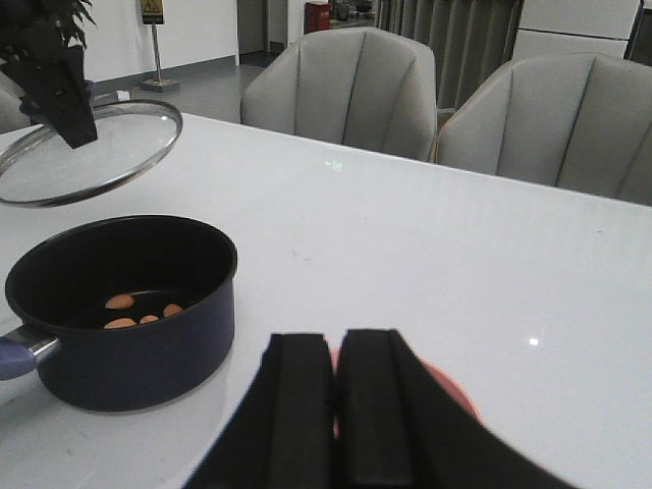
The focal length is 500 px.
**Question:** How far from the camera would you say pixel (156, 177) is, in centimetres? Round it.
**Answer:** 78 centimetres

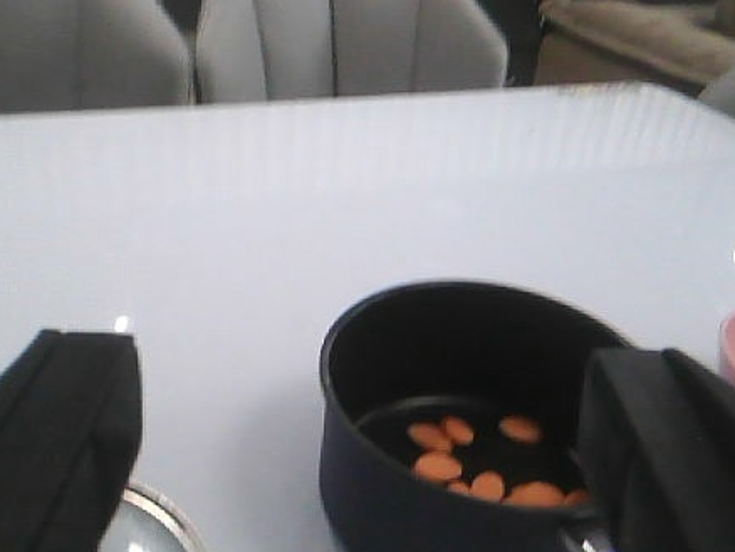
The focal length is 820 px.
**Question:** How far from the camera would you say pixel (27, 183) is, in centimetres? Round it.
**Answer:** 70 centimetres

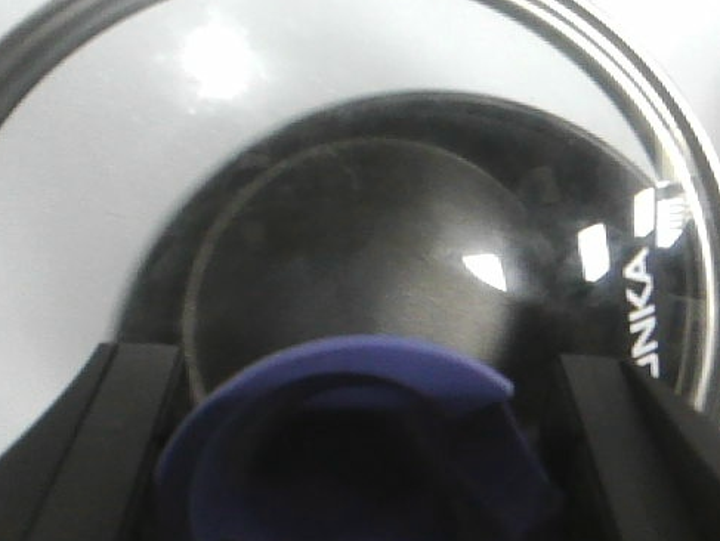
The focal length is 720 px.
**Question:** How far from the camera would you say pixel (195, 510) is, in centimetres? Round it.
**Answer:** 10 centimetres

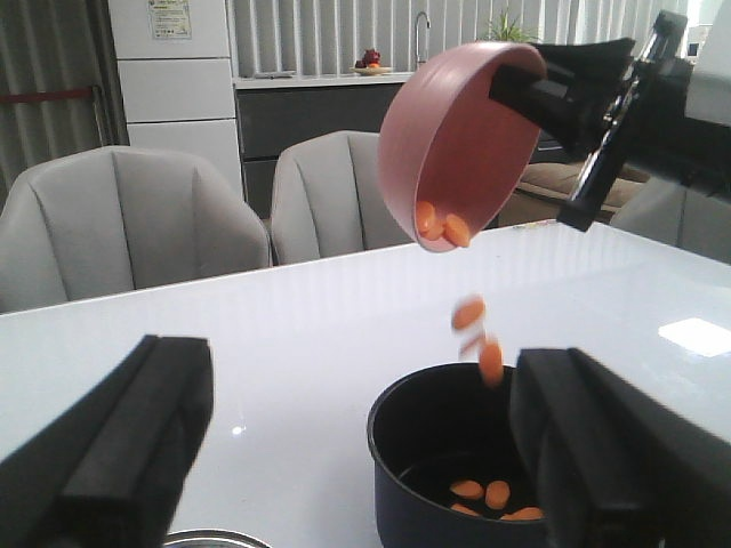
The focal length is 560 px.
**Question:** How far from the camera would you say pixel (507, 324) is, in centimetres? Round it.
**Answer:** 72 centimetres

